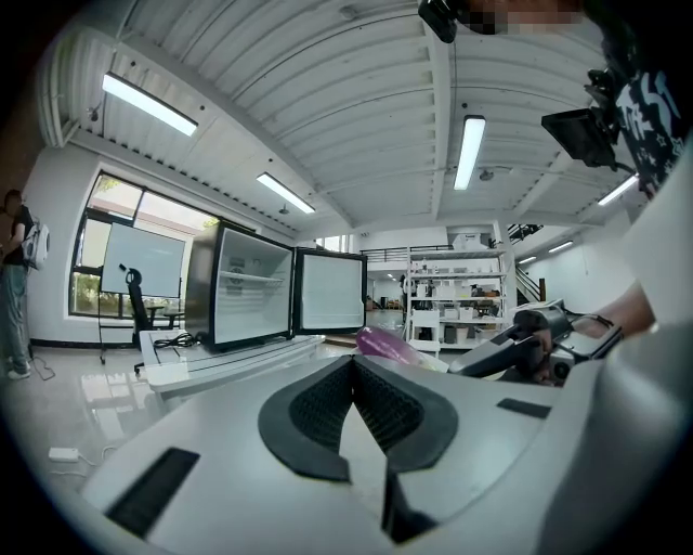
- What's the camera's distance to pixel <328, 330>? Roughly is fine.
- It's about 0.9 meters away.
- Roughly how far is pixel <319, 162> from pixel <425, 182> in the actual scene? Roughly is fine.
- Best guess: 1.8 meters.
- Can you tell me which is farther away, pixel <454, 139> or pixel <425, 182>?
- Pixel <425, 182>, I'd say.
